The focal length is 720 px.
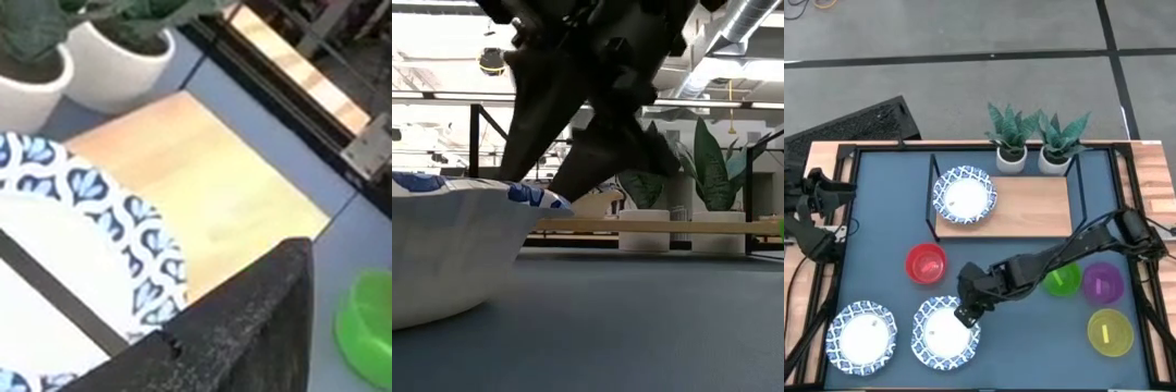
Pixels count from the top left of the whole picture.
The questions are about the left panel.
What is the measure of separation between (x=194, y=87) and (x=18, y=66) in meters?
0.281

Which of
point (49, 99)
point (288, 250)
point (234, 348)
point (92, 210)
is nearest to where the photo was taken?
point (234, 348)

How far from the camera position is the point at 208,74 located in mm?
882

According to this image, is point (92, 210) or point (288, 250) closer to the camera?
point (288, 250)

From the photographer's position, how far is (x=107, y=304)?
483 millimetres

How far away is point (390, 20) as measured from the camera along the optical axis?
278.2 centimetres

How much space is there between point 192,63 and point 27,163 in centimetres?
40.3

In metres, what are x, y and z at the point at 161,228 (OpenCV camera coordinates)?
(-0.020, 0.021, 0.509)

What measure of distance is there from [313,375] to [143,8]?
356mm

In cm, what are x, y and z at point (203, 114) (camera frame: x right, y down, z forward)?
(1.0, -8.1, 74.1)

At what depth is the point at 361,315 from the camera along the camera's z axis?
0.665 meters

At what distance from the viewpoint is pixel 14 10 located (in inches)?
21.51

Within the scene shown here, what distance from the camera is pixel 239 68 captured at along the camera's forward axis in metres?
0.913

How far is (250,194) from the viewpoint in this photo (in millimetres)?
693

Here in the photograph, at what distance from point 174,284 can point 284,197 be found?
0.258 meters

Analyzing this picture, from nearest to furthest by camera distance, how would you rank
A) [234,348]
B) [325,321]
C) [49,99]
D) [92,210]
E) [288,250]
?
1. [234,348]
2. [288,250]
3. [92,210]
4. [49,99]
5. [325,321]

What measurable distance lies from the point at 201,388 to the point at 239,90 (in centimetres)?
84.1

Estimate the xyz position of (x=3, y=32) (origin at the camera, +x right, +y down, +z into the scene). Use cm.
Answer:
(-13.7, -12.2, 57.7)

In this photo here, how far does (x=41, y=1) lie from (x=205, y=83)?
36.0 cm

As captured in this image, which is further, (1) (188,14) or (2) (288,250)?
(1) (188,14)

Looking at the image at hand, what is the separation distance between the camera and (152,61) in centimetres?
69.1

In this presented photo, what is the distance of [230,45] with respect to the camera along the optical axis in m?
0.936
